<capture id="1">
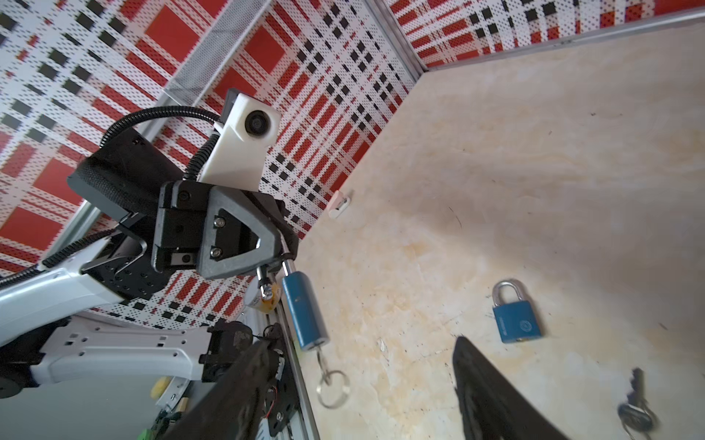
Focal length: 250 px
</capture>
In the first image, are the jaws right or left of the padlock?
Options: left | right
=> left
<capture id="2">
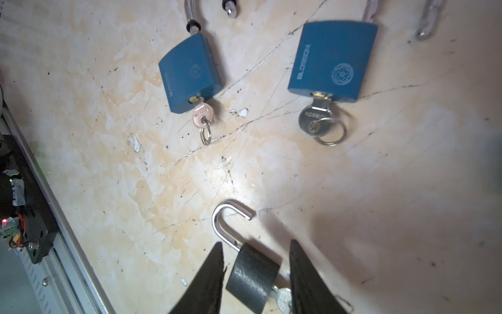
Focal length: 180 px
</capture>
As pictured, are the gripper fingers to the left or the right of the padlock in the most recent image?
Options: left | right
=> left
